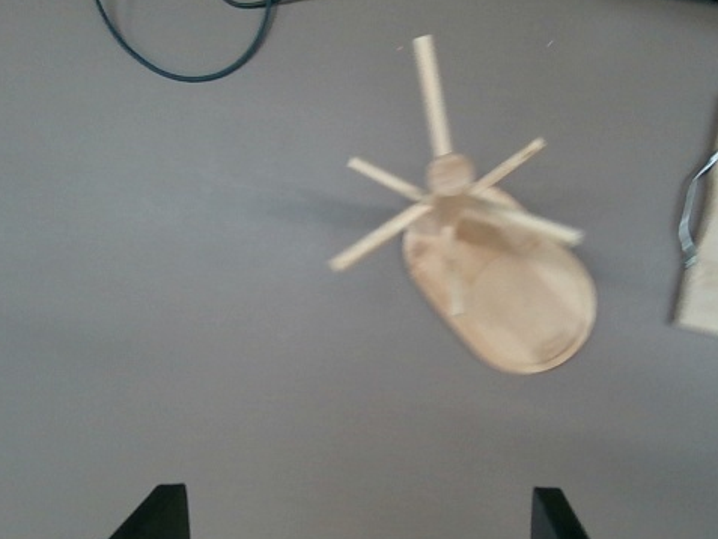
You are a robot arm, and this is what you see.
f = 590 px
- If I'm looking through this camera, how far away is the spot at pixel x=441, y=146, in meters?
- That's 0.363 m.
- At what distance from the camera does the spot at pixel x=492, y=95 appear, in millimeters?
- Somewhere near 607 mm.
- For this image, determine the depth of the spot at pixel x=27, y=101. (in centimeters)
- Roughly 67.9 cm.
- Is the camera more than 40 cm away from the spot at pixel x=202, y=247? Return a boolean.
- true
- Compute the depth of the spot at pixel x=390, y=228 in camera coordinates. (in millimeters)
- Roughly 370 mm.
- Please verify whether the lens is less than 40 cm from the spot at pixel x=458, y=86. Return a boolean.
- false
